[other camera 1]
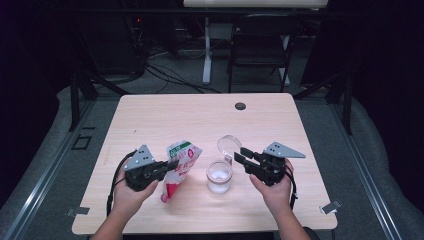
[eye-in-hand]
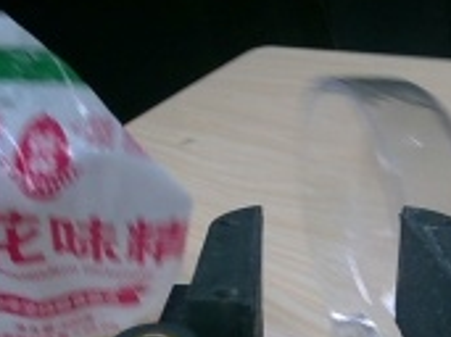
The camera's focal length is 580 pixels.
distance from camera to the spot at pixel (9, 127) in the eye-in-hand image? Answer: 20.4 cm
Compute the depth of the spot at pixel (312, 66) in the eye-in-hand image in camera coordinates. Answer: 64.1 cm
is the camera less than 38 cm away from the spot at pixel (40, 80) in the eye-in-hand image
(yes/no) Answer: yes
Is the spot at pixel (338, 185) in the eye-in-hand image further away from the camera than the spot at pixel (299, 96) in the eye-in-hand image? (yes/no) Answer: no
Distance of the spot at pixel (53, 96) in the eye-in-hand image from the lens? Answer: 21.0 cm
